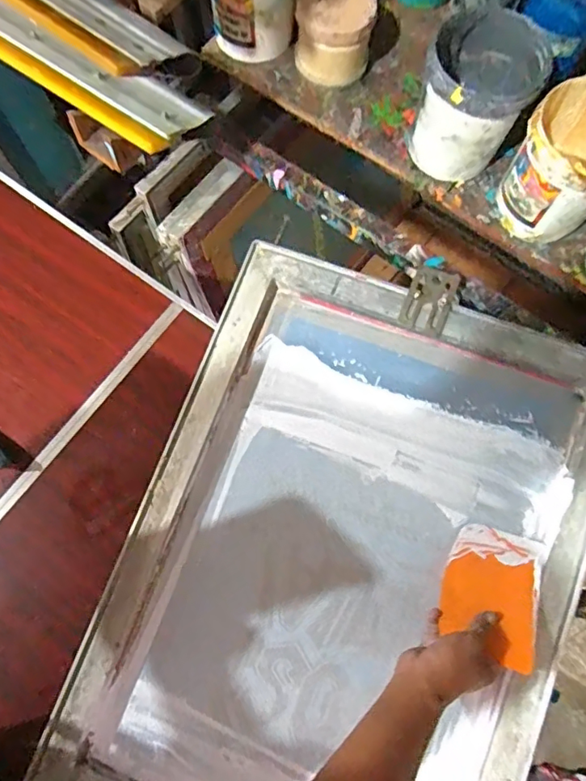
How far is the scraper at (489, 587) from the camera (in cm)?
54.8
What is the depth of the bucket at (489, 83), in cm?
60.6
